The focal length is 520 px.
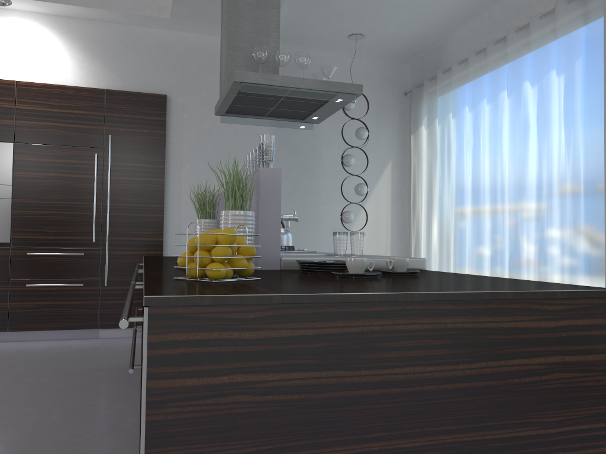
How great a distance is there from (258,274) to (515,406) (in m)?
0.95

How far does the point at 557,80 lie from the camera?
4.55 metres

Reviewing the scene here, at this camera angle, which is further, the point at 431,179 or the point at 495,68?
the point at 431,179

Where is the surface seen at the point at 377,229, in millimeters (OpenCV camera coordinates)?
(1013, 36, 7100)

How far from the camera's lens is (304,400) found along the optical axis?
1188 millimetres

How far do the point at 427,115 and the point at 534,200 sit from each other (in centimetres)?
226

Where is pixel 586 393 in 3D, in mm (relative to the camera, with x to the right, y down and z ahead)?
(767, 452, 1418)

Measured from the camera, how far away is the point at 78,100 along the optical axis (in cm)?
519

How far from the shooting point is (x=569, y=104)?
4.43 m

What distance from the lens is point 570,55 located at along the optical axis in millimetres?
4443

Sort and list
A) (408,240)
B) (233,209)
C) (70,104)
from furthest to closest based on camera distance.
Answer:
(408,240) → (70,104) → (233,209)

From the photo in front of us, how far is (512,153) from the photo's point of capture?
507 cm

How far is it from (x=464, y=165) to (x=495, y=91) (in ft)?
2.93

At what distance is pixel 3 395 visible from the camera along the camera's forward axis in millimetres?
3269

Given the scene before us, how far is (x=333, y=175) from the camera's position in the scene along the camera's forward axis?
6.93m

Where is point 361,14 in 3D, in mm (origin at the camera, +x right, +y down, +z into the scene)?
(639, -2333, 5754)

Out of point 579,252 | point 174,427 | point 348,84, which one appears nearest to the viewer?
point 174,427

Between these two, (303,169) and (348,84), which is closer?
(348,84)

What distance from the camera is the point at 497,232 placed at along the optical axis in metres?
5.31

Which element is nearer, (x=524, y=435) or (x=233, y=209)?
(x=524, y=435)

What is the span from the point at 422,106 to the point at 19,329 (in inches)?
209

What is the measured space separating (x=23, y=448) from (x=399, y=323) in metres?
2.08

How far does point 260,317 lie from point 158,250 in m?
4.43
